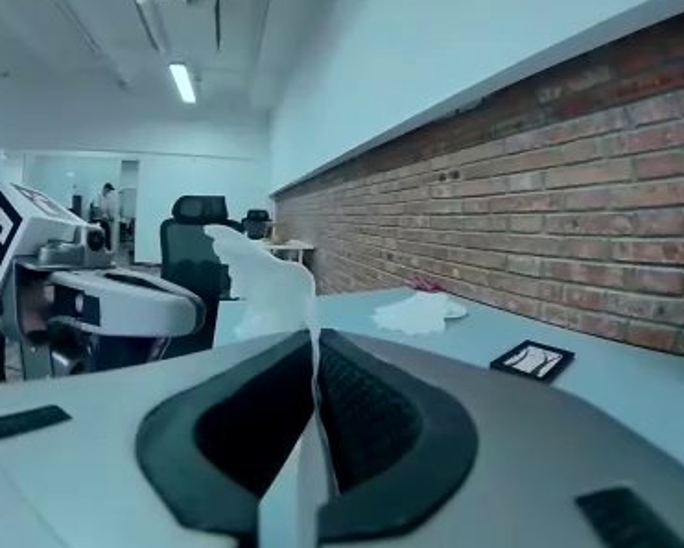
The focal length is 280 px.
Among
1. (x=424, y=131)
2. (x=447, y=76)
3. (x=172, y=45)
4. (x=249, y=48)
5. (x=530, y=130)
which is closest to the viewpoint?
(x=530, y=130)

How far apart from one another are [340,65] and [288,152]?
1.64 meters

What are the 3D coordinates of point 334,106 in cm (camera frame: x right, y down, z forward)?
(-3.5, -111.2, 162.8)

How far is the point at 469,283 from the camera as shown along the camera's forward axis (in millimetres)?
956

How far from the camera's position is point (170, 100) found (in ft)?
12.24

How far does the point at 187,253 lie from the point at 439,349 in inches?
57.16

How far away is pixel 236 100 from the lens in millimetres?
4079

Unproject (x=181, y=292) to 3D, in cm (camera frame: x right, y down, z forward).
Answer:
(-11.7, 1.8, 19.1)

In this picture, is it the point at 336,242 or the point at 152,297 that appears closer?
the point at 152,297

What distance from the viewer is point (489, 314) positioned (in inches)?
31.97

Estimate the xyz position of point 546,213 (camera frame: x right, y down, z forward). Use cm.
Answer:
(55.5, -13.3, 65.8)

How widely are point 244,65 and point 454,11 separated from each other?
3576 mm

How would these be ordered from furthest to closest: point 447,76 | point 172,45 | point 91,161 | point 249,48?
point 91,161 → point 249,48 → point 172,45 → point 447,76

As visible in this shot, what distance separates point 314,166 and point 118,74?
4.05 metres

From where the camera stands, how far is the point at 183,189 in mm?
4186

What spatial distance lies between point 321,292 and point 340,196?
2.976ft

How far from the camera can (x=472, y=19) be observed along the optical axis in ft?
1.85

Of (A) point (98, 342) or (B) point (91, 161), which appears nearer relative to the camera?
(A) point (98, 342)

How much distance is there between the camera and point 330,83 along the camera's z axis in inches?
65.23

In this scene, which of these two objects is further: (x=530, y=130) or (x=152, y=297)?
(x=530, y=130)

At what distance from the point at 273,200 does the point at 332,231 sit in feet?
9.61

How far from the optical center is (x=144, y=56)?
251.6 cm

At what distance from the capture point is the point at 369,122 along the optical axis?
1222mm
